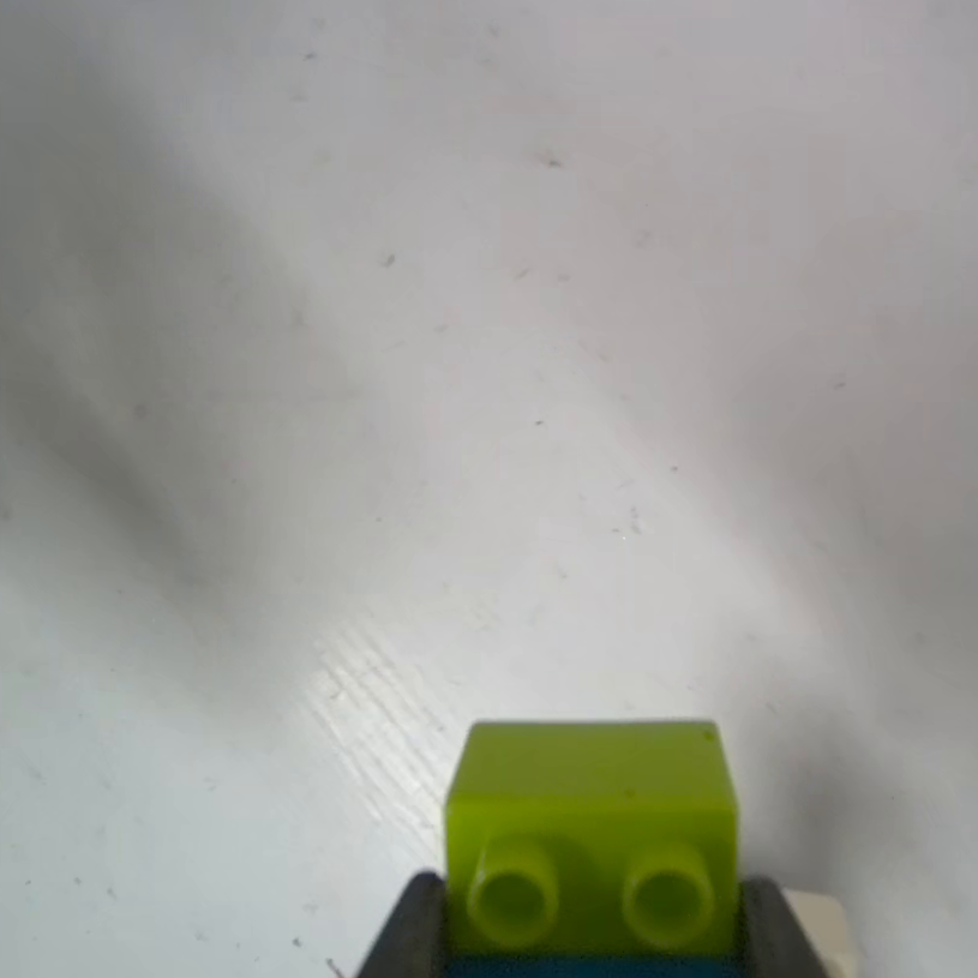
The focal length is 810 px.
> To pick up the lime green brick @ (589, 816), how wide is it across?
About 3.1 cm
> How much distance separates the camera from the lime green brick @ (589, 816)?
About 8.5 cm
